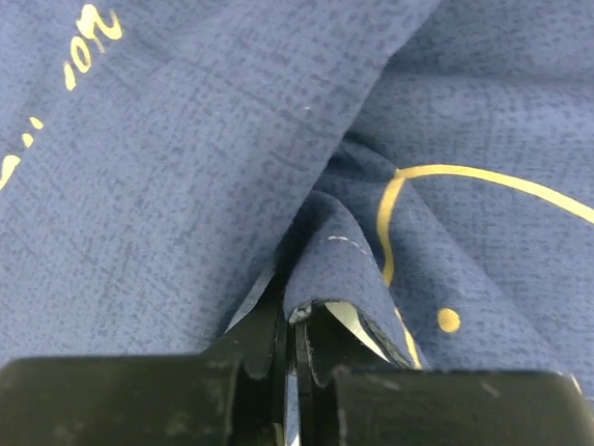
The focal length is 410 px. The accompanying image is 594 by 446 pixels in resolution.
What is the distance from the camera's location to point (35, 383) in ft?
0.105

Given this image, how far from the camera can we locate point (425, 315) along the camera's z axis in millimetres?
116

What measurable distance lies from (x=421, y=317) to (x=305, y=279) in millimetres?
44

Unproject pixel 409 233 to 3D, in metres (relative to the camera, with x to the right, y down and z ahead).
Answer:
(0.033, 0.003, 0.118)

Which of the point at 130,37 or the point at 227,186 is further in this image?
the point at 130,37

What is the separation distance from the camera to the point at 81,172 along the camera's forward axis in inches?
4.59

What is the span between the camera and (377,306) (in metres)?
0.091

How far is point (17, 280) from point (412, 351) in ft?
0.414

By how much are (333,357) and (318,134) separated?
0.155 feet

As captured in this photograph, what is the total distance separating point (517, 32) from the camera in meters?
0.114

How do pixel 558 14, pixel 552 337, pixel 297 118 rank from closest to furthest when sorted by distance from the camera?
1. pixel 297 118
2. pixel 558 14
3. pixel 552 337

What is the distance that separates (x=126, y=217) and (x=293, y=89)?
2.20 inches

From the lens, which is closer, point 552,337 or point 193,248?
point 193,248

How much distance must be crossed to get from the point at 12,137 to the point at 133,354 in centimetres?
10.2

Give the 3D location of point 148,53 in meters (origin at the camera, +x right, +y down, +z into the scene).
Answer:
(-0.043, -0.049, 0.118)

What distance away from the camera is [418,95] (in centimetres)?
11.9

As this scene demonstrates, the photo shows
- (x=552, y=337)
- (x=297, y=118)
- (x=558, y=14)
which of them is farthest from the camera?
(x=552, y=337)

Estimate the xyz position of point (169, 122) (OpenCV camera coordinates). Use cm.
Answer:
(-3.2, -2.5, 10.3)

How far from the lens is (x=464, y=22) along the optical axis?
0.114m

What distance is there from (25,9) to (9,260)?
0.092 m

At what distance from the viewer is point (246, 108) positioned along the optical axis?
0.304ft

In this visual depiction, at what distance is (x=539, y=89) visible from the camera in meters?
0.117
